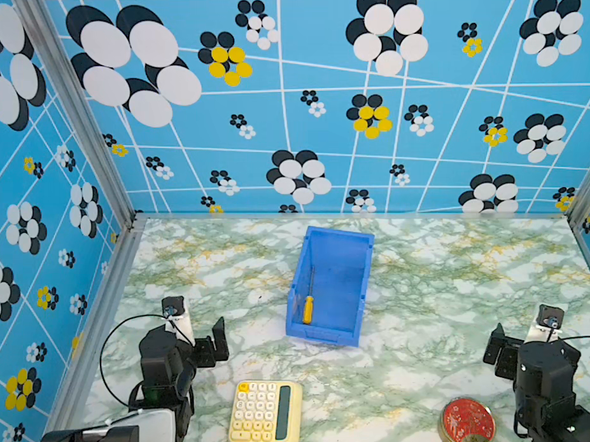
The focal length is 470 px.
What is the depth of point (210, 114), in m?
1.047
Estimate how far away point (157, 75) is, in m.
0.970
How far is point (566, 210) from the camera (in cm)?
124.5
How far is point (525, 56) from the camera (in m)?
0.933
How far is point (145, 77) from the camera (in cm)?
97.5
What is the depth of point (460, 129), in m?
1.076
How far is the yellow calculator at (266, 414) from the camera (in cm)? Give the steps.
Physical size ≈ 13.4 cm
Endpoints: (230, 414), (302, 414)
Size in the image = 302 - 230 = 72 px
Depth = focal length × physical size / size in the image = 470 × 13.4 / 72 = 87.5 cm
